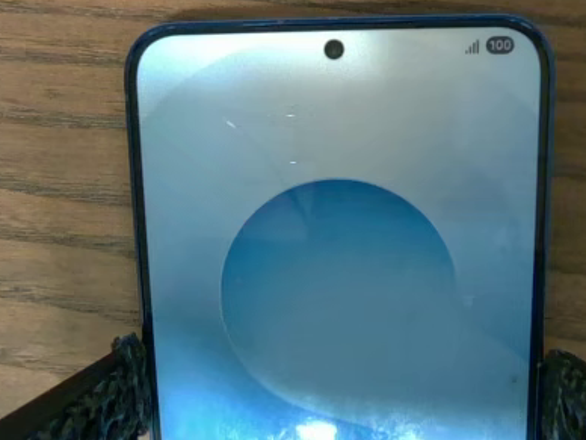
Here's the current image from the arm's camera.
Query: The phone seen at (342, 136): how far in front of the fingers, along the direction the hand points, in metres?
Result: 0.014
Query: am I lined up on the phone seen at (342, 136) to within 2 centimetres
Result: No
